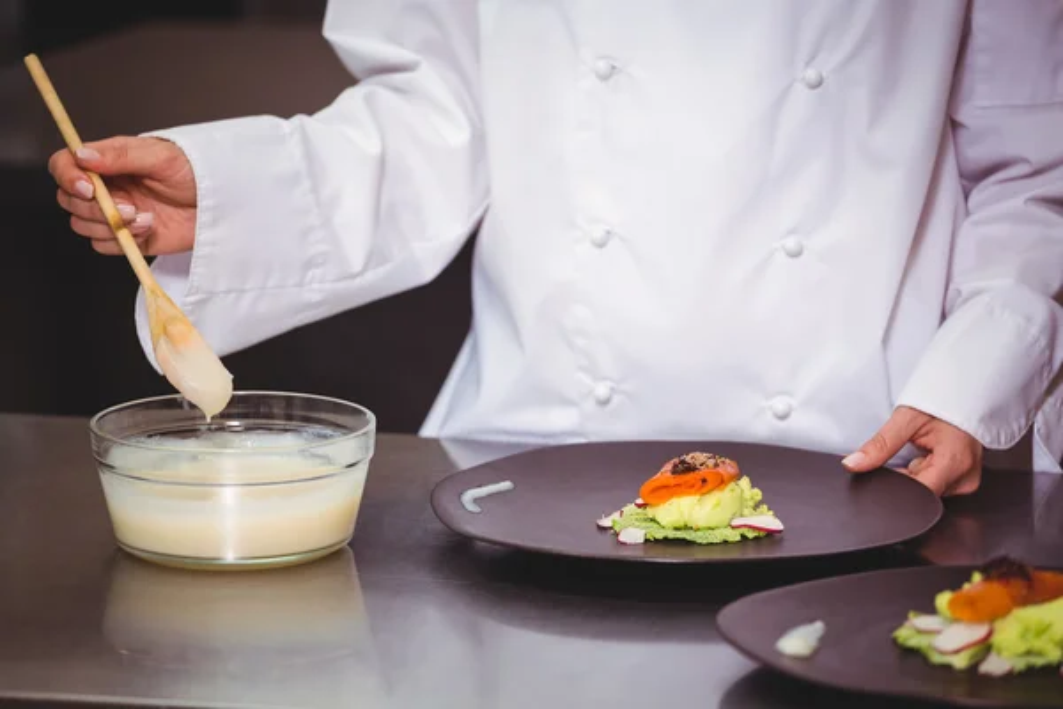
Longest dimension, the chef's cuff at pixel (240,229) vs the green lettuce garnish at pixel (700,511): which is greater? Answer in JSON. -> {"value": "chef's cuff"}
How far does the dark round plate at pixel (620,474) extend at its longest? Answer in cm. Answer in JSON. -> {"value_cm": 31}
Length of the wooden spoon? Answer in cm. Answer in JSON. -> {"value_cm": 24}
